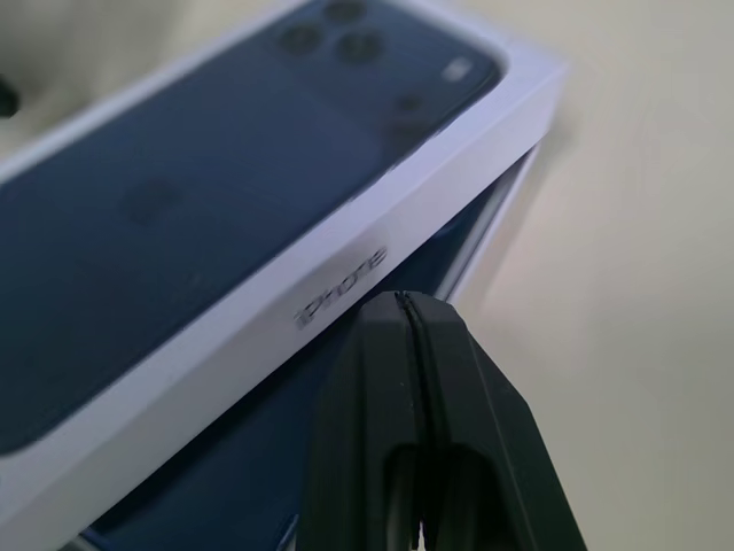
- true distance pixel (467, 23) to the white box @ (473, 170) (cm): 4.3
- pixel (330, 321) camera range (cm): 10.7
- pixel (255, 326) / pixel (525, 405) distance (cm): 5.3
